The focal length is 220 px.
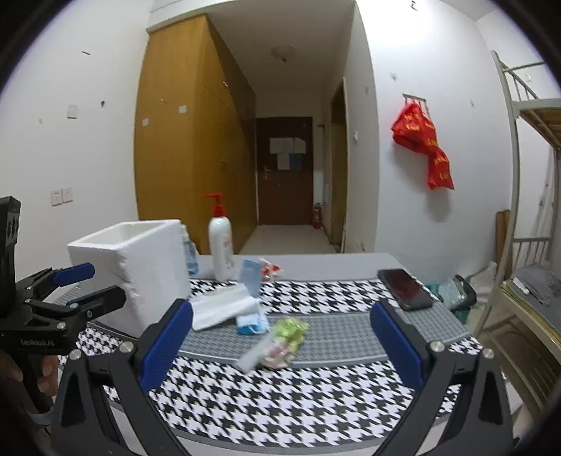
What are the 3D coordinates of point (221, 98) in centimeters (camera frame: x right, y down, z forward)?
(-59.1, -138.5, 174.5)

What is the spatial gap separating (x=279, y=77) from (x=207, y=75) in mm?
1858

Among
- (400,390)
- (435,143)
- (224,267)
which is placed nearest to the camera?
(400,390)

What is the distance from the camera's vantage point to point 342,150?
253.8 centimetres

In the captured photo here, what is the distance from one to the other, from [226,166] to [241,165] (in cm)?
62.2

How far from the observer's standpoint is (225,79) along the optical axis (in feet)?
5.768

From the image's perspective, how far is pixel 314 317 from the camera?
1.140ft

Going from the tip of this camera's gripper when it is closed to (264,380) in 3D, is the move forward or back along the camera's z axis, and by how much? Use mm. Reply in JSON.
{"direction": "forward", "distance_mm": 94}

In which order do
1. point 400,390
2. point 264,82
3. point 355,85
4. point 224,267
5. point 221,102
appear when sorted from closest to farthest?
point 400,390, point 224,267, point 355,85, point 221,102, point 264,82

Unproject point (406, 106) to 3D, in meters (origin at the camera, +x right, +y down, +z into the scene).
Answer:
(0.819, -0.863, 1.029)

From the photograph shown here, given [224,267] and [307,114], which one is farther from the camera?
[307,114]

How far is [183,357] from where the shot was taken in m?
0.248

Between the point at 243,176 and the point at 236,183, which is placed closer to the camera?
the point at 236,183

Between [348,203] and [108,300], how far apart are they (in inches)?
82.15

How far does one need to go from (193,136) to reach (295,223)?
287.9cm

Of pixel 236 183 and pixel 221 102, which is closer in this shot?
pixel 221 102

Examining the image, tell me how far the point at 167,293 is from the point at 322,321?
27.0cm

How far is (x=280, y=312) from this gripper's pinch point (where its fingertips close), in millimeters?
252

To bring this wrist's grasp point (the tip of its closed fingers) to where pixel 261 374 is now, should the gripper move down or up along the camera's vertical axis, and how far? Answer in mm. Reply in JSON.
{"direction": "down", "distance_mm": 135}

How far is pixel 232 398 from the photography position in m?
0.193

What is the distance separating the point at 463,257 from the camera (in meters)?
1.320

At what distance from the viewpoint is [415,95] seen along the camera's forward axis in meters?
1.014

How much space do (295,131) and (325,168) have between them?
92.3 cm

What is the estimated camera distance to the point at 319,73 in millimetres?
2429

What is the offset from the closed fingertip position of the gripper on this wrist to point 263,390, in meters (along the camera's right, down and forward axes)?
(-0.022, 0.142, 0.078)

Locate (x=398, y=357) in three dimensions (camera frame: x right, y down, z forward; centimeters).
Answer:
(5.1, 5.2, 7.2)

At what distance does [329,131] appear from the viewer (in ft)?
9.032
